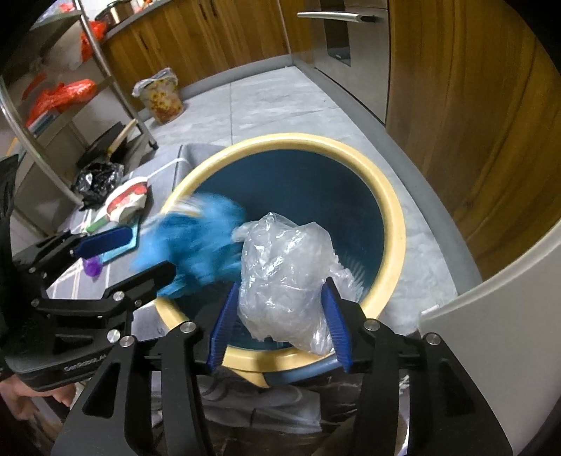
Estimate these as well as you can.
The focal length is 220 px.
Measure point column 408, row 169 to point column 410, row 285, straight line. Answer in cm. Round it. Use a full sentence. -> The direct distance between point column 408, row 169 and point column 410, row 285 works out to 27 centimeters.
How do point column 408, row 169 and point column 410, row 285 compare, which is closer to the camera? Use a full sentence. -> From the camera's viewpoint, the closer of point column 408, row 169 and point column 410, row 285 is point column 410, row 285.
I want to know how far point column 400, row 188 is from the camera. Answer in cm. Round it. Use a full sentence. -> From the lens, point column 400, row 188 is about 49 centimeters away.
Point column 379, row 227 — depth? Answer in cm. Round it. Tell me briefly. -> Point column 379, row 227 is at a depth of 19 centimeters.
